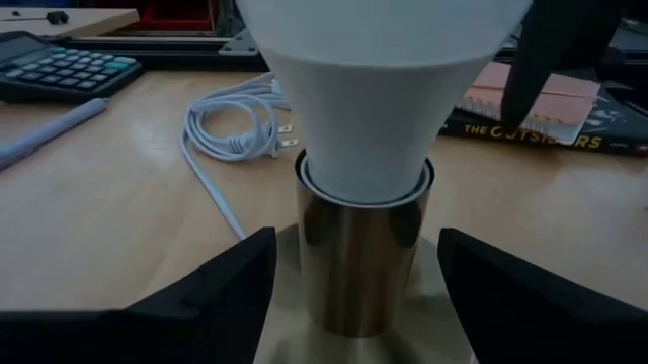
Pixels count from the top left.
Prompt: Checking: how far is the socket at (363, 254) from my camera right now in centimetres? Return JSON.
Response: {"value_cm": 9.9}

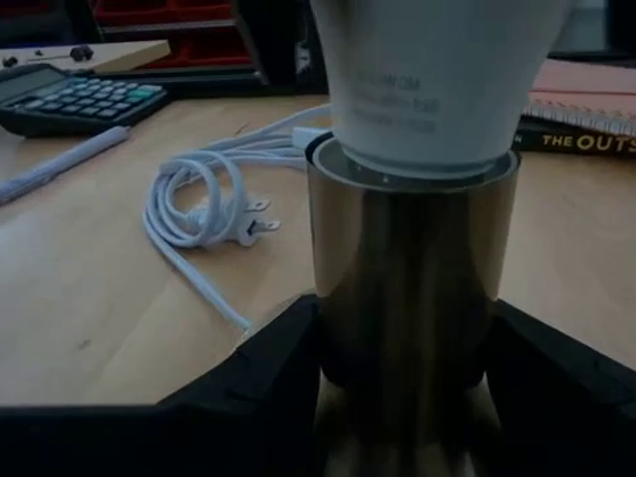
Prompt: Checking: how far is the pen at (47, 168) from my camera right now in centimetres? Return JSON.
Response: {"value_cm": 31.5}

